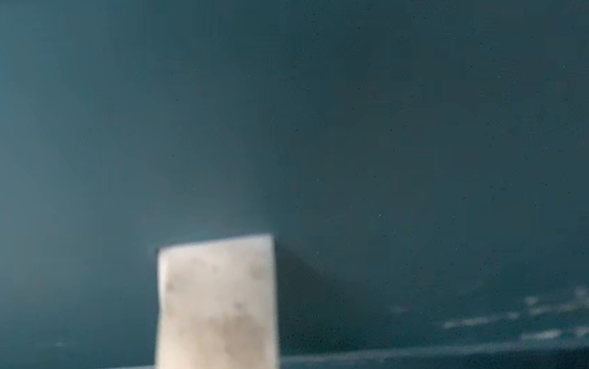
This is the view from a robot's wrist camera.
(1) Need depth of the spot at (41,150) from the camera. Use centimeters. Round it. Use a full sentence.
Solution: The estimated depth of the spot at (41,150) from the camera is 4 cm.
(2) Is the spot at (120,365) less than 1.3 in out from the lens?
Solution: no
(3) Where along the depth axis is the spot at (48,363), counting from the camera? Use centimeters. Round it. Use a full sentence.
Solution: The depth of the spot at (48,363) is 8 cm.
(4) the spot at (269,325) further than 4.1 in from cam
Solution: no
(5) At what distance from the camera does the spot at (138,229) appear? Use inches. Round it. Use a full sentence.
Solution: The range from the camera to the spot at (138,229) is 2 in.
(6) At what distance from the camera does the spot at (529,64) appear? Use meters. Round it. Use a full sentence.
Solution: The camera is separated from the spot at (529,64) by 0.05 m.
